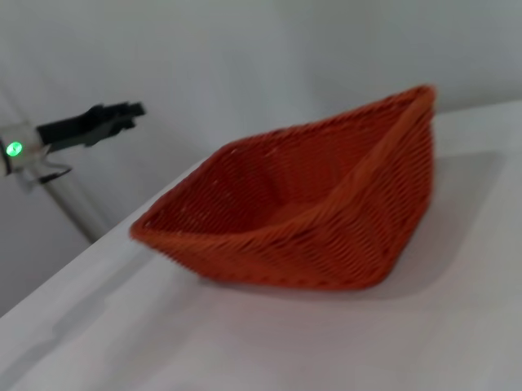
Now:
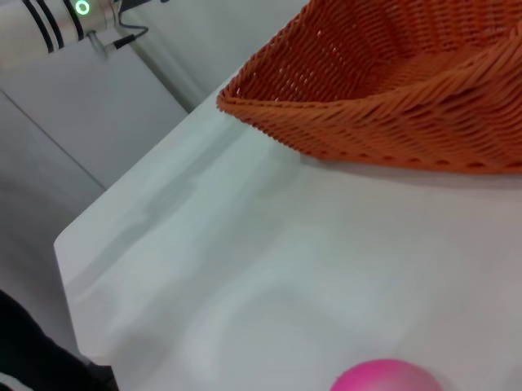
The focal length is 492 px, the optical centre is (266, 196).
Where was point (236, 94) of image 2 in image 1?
[145, 226]
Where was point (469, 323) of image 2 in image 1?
out of view
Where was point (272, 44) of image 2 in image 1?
[176, 188]
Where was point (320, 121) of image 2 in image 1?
[213, 249]
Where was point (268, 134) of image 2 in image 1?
[173, 259]
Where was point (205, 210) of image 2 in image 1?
[109, 329]
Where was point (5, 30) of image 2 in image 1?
out of view
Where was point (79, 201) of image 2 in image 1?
out of view
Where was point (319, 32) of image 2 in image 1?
[215, 182]
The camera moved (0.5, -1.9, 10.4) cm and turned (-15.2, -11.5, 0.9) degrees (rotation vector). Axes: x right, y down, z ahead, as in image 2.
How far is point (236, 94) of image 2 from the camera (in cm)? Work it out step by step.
Same point in image 1: (145, 226)
Lens distortion: small
With the camera's turn undone = (145, 226) rotated by (15.2, 11.5, -0.9) degrees = (245, 96)
Parallax in x = 245 - 236 = 9 px, too small to triangulate
Depth ~ 44.1 cm
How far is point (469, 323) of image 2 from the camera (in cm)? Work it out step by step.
Same point in image 1: out of view, so can't triangulate
Depth ~ 24.0 cm
